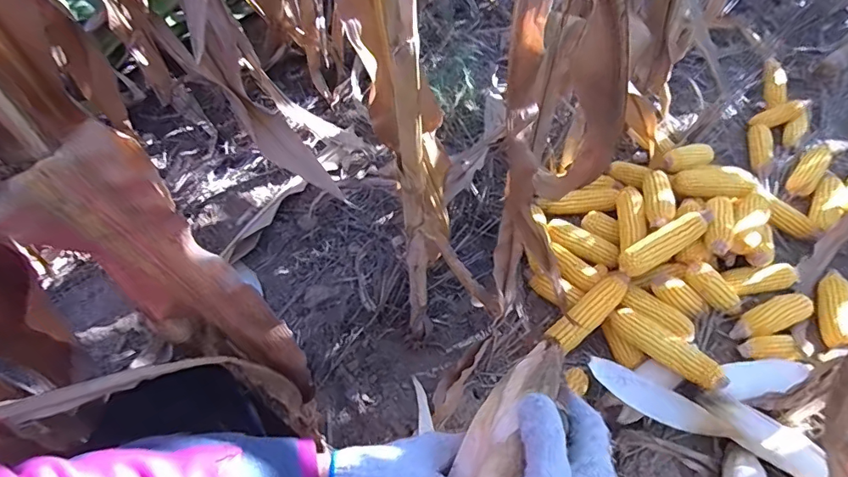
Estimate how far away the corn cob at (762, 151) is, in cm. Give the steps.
Edges: (758, 123), (762, 173)
Physical span ≈ 12.9 cm
Span in pixels = √((762 - 758)² + (173 - 123)²) = 50 px
Focal length ≈ 480 px
Distance from the camera = focal length × physical span / span in pixels = 480 × 12.9 / 50 = 123.8 cm
